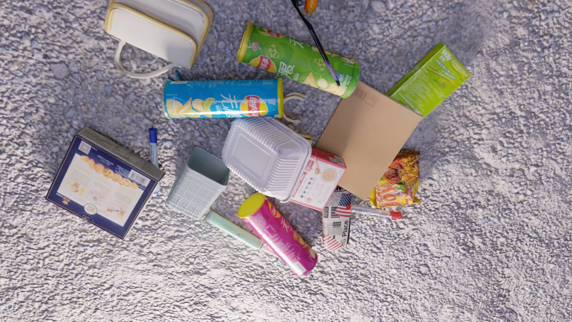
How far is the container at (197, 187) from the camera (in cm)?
83.4
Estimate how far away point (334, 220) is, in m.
0.885
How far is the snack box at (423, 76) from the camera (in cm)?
78.8
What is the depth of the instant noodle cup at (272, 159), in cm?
76.8
